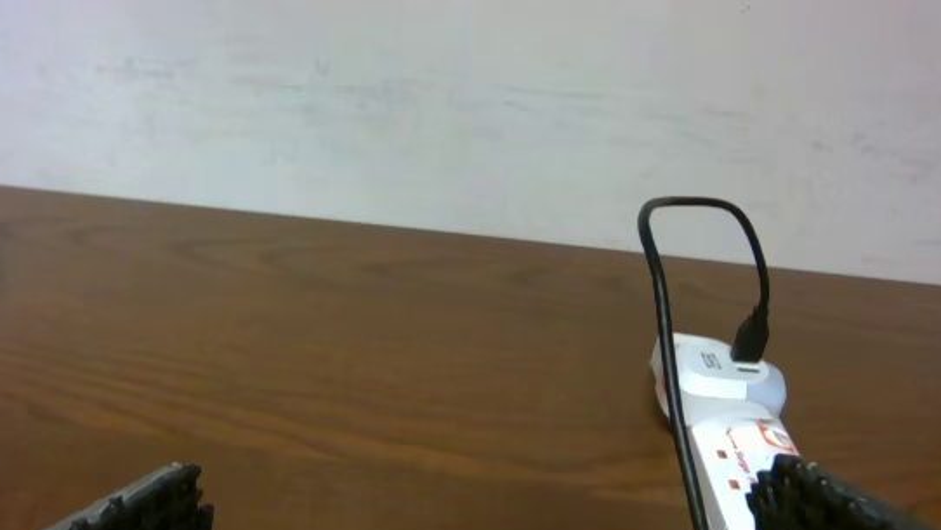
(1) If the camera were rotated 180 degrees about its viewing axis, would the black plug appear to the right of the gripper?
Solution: No.
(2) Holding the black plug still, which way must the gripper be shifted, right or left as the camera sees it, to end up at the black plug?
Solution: Right.
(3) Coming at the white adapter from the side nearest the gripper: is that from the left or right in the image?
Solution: Left.
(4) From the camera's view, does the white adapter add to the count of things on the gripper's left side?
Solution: No.
